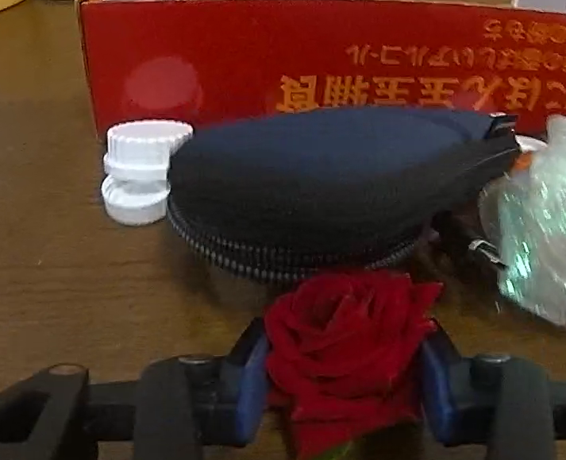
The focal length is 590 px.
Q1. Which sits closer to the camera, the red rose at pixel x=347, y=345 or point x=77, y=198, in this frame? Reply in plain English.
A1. For the red rose at pixel x=347, y=345 versus point x=77, y=198, closer to the camera is the red rose at pixel x=347, y=345.

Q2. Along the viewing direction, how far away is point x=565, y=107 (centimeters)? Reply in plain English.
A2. Point x=565, y=107 sits 28 cm from the camera.

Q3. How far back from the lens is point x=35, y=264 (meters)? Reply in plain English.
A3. The distance from the camera to point x=35, y=264 is 0.21 m.

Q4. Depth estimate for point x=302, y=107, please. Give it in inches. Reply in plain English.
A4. From where the picture was taken, point x=302, y=107 is about 11 in away.

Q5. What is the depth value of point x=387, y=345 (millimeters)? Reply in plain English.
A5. The estimated depth of point x=387, y=345 from the camera is 132 mm.

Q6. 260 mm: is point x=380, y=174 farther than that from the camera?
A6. no

